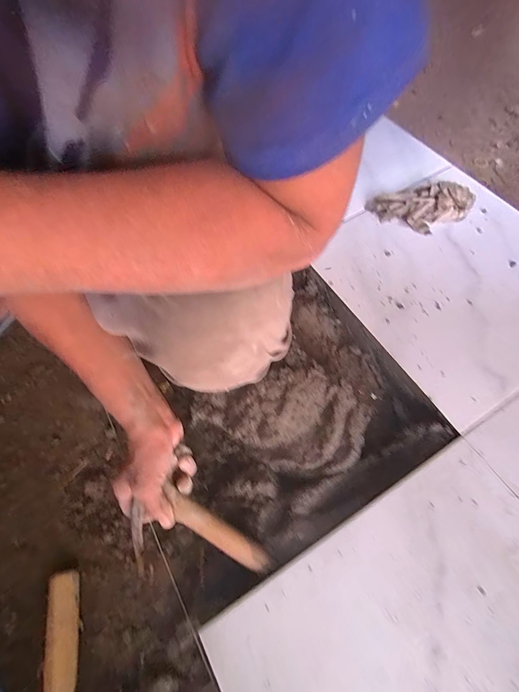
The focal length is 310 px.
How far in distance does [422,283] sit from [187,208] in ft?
1.558

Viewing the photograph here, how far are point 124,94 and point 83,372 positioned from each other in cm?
27.1

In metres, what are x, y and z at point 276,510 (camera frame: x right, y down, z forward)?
(0.022, 0.216, 0.407)

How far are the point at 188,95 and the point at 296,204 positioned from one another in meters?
0.086

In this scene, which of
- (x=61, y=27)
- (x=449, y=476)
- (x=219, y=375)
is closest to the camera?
(x=61, y=27)

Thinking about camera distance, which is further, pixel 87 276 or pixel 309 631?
pixel 309 631

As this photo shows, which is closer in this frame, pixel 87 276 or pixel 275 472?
pixel 87 276

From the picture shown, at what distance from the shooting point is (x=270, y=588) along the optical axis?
14.18 inches

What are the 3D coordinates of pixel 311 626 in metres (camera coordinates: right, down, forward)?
(0.058, 0.312, 0.346)

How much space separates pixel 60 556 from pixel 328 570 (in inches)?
14.54

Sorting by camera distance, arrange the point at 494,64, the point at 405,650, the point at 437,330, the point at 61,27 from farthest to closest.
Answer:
the point at 494,64 → the point at 437,330 → the point at 405,650 → the point at 61,27

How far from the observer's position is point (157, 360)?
0.241 metres

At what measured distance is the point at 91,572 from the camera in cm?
41.7

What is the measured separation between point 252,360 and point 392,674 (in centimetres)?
36.9

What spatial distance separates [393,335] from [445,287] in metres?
0.133

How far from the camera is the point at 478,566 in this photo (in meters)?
0.355

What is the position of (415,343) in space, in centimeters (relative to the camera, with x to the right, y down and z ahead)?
(24.0, -0.4, 48.0)

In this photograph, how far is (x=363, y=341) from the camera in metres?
0.514

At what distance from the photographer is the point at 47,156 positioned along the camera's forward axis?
0.173 meters

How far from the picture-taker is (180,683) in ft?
1.197

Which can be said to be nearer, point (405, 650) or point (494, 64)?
point (405, 650)

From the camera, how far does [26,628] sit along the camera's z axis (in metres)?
0.407

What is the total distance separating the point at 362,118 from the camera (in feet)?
0.488
